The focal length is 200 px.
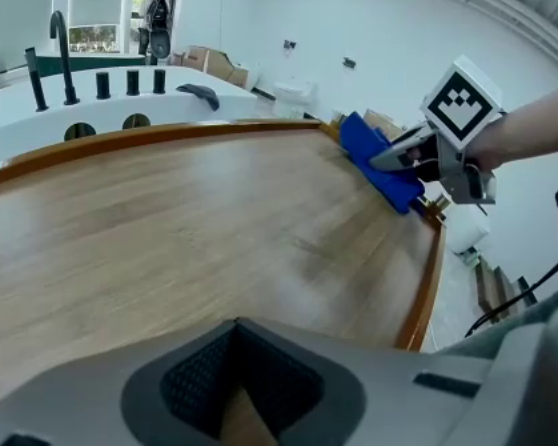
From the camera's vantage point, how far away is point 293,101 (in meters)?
2.716

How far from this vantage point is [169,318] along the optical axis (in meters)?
0.093

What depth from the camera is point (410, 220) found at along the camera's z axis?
11.56 inches

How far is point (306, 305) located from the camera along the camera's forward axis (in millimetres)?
135

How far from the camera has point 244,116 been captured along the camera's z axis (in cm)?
92.3

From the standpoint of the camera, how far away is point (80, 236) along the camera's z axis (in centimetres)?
9.1

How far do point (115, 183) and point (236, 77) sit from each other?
331.1 cm

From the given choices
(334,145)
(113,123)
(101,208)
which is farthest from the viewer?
(113,123)

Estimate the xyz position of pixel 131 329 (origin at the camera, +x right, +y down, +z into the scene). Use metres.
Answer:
(-0.074, 0.057, 0.079)

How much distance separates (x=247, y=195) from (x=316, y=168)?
12.5cm

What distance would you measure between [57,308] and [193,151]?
0.178 metres

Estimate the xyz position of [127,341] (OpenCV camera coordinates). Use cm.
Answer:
(-7.4, 6.2, 7.5)

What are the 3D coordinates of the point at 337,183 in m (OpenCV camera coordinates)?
(0.077, -0.051, 0.264)

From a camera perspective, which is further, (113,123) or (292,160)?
(113,123)

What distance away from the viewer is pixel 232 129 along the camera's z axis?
0.238 meters

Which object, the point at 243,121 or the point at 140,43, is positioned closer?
the point at 243,121

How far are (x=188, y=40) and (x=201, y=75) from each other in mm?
2862

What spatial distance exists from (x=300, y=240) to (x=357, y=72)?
344.7 cm

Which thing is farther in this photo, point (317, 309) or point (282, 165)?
point (282, 165)

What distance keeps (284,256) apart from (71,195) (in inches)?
6.80

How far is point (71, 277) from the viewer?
0.076 metres

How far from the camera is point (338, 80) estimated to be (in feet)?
8.991

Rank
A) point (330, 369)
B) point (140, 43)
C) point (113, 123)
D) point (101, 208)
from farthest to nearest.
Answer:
point (140, 43)
point (113, 123)
point (101, 208)
point (330, 369)
